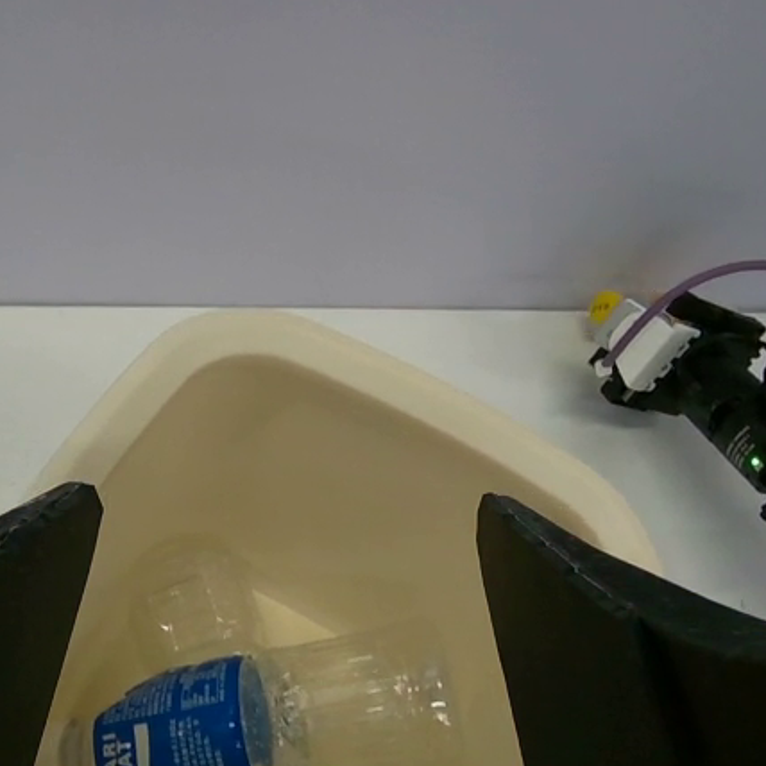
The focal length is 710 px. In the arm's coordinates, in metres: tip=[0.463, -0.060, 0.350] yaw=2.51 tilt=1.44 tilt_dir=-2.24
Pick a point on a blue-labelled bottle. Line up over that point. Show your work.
Blue-labelled bottle: at (188, 732)
Where the gripper would land: (179, 691)
Offset right in the image ≈ 0.004 m
Offset up in the image ≈ -0.018 m
Image right, in the arm's axes = (cos(yaw), sin(yaw)) = (cos(2.51), sin(2.51)) = (-0.807, 0.590)
Image up, in the arm's axes = (-sin(yaw), cos(yaw)) = (-0.590, -0.807)
Move = offset right × image right + offset up × image up = 0.004 × (-0.807, 0.590) + (-0.018) × (-0.590, -0.807) = (0.007, 0.017) m
Target = tip + move = (0.463, -0.060) + (0.007, 0.017) = (0.470, -0.043) m
Length of the move = √(0.007² + 0.017²) = 0.018 m
Lined up already (within 0.02 m)? 0.018 < 0.02, so yes
